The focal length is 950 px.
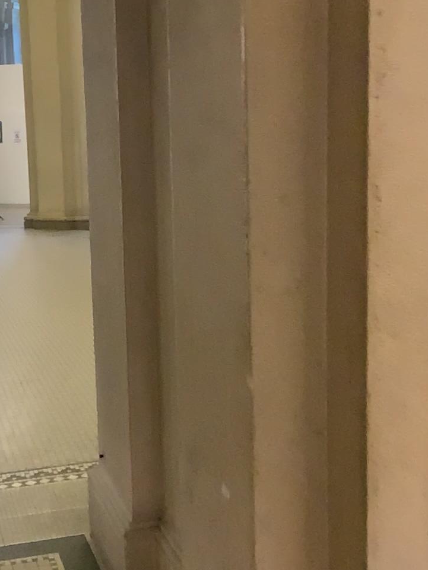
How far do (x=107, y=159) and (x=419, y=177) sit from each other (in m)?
1.32

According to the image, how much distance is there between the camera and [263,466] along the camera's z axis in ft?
6.58

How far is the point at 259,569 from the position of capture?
2.04m

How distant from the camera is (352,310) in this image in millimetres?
1926

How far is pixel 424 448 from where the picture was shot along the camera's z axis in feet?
6.24

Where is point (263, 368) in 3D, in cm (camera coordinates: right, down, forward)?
(10, 17, 197)

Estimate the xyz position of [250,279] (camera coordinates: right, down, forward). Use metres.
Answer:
(0.07, -0.01, 1.93)

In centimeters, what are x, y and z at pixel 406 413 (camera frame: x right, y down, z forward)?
(37, 25, 187)

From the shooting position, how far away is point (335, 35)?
187 cm

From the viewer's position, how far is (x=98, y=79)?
2964mm

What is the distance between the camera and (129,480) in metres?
3.12

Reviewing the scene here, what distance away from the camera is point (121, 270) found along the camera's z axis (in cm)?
295

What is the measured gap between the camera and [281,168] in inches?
74.6
